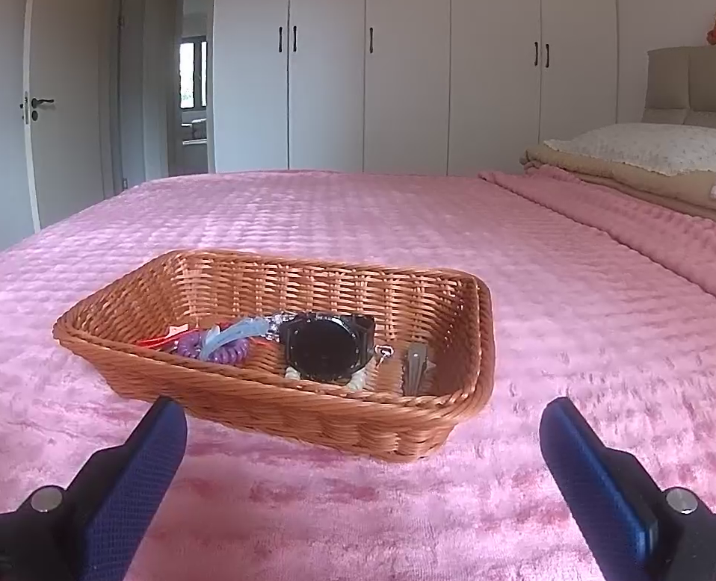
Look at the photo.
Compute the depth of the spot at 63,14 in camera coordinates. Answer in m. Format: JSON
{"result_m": 1.81}
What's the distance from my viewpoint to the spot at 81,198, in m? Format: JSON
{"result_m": 2.39}
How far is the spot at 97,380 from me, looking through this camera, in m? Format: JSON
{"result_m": 0.31}
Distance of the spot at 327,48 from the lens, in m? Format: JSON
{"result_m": 1.91}
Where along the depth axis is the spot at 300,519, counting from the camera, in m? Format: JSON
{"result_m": 0.21}
